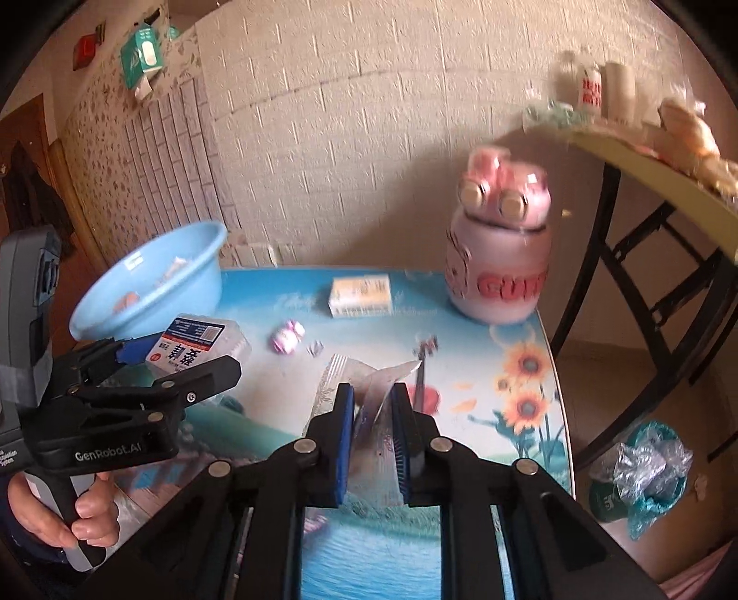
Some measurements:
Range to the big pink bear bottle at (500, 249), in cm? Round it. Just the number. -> 21
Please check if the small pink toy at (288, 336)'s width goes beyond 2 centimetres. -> Yes
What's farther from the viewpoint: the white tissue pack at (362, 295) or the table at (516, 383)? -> white tissue pack
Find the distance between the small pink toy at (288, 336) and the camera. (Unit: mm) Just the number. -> 259
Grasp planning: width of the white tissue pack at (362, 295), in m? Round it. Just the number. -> 0.06
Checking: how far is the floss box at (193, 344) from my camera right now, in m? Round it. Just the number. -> 0.15
